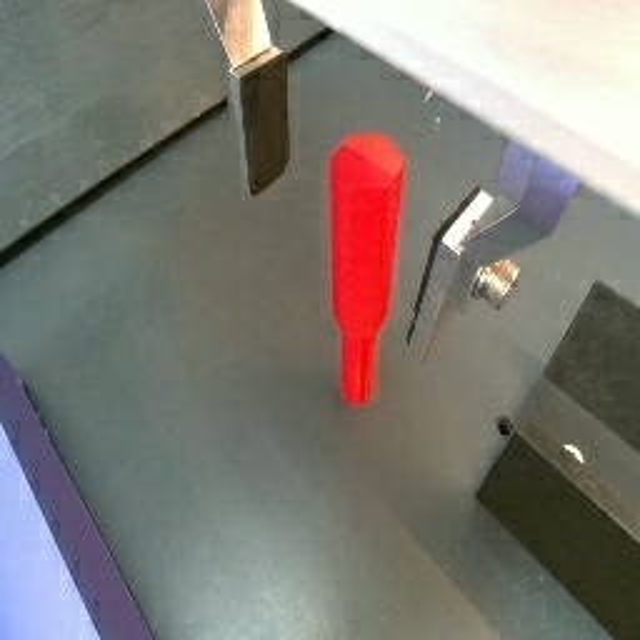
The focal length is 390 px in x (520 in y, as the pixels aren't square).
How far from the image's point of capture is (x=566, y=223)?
0.243m

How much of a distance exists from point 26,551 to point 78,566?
0.015 metres

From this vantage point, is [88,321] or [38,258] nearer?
[88,321]

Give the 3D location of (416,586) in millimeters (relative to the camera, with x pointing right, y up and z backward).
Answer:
(41, -78, -154)

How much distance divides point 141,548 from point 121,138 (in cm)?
21.5

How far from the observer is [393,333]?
0.692 ft

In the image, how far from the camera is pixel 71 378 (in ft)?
0.678

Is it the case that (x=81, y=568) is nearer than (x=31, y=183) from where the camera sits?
Yes

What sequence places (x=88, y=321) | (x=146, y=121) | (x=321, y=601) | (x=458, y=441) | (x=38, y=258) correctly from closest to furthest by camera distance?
(x=321, y=601), (x=458, y=441), (x=88, y=321), (x=38, y=258), (x=146, y=121)

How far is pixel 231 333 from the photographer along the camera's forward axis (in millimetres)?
216

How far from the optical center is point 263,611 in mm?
152

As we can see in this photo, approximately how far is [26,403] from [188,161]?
0.166m

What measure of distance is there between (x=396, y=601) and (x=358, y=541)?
2.2 centimetres

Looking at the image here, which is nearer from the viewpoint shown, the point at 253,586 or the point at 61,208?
the point at 253,586

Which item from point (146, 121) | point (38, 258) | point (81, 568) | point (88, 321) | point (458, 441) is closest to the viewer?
point (81, 568)

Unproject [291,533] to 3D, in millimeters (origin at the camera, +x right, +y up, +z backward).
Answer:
(-9, -67, -166)

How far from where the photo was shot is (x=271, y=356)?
20.8cm

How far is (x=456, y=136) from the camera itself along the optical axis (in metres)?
0.290

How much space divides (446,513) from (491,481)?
2.3 centimetres

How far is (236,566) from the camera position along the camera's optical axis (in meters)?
0.160

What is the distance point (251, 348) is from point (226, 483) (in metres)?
0.056

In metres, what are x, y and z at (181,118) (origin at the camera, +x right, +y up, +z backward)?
(-0.101, 0.118, -0.300)

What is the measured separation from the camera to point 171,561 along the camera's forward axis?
16.2 centimetres
